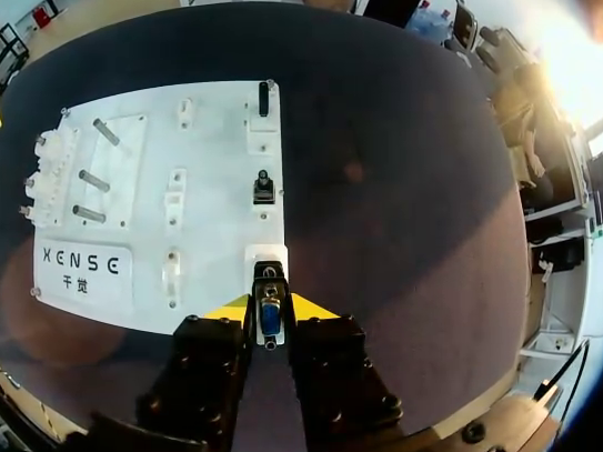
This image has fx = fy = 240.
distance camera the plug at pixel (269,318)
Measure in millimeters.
92 mm
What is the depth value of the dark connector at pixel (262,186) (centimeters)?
18 cm
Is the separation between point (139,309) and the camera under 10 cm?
no
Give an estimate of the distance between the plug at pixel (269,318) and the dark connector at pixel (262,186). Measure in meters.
0.11 m
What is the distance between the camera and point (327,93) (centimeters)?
23 cm
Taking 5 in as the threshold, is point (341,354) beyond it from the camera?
no
